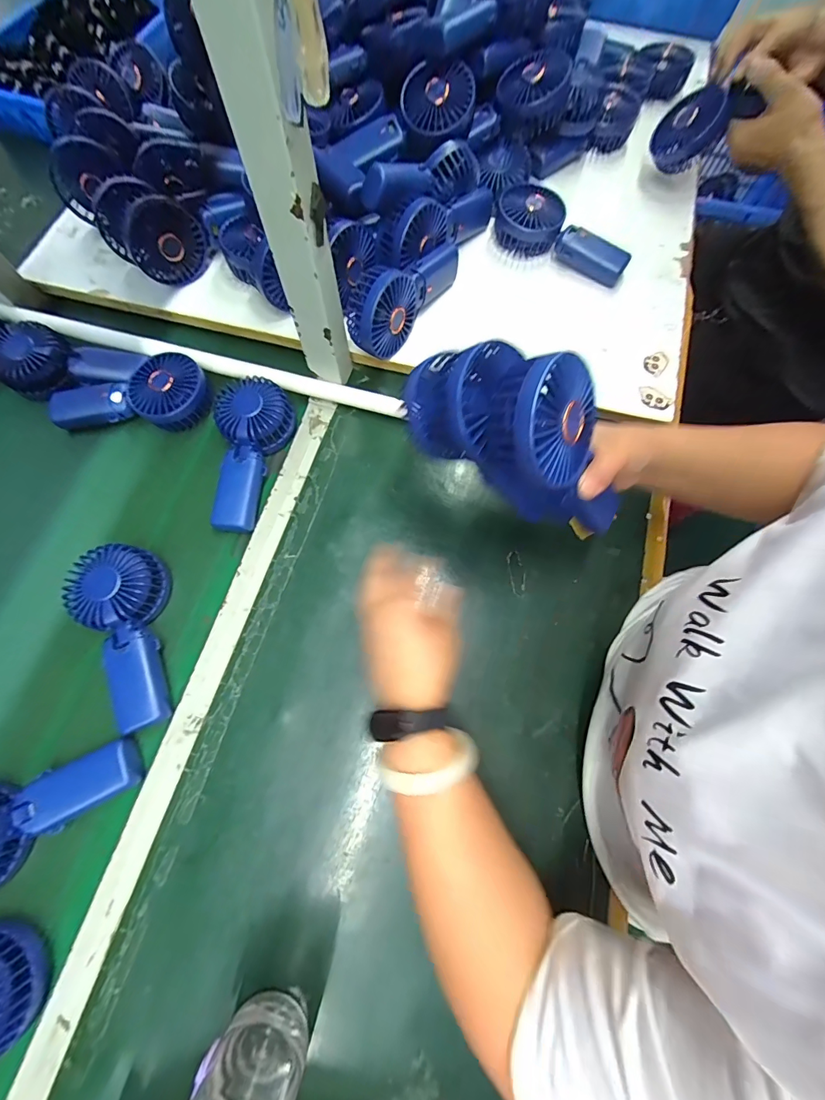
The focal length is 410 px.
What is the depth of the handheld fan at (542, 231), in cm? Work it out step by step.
Edge pixels: (496, 203), (625, 268)
Real size ≈ 19.5 cm
Size in the image = √((625 − 496)² + (268 − 203)²) = 144 px
Distance from the camera = focal length × real size ÷ size in the image = 410 × 19.5 ÷ 144 = 55.5 cm
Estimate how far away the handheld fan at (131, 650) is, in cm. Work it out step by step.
Edge pixels: (94, 548), (167, 719)
Real size ≈ 18.4 cm
Size in the image = √((167 − 94)² + (719 − 548)²) = 186 px
Distance from the camera = focal length × real size ÷ size in the image = 410 × 18.4 ÷ 186 = 40.6 cm
